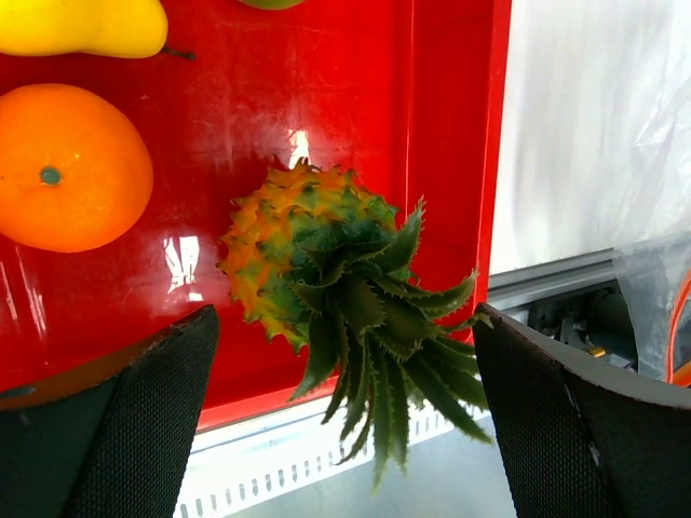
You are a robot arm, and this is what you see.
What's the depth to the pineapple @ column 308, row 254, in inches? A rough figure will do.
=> 6
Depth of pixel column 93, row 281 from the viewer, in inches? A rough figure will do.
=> 10
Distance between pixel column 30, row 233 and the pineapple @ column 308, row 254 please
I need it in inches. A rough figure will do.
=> 5
